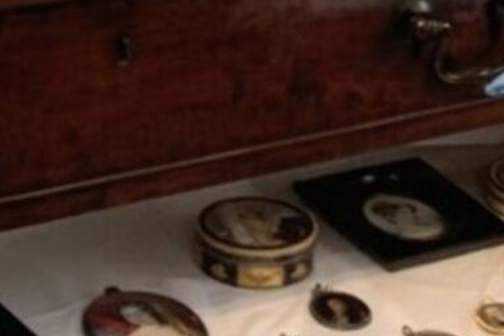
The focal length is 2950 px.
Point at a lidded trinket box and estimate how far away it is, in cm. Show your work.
Position in the image: (256, 242)
Endpoints: (199, 238), (312, 246)
Size in the image = sqrt((312 - 199)**2 + (246 - 238)**2) = 113 px
Actual size ~ 7.5 cm
Distance from the camera = focal length * actual size / size in the image = 2950 * 7.5 / 113 = 195.8 cm
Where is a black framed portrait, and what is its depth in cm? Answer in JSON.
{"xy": [403, 212], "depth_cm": 202.8}
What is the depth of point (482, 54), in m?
1.881
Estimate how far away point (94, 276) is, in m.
1.930
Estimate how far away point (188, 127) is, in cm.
175.8
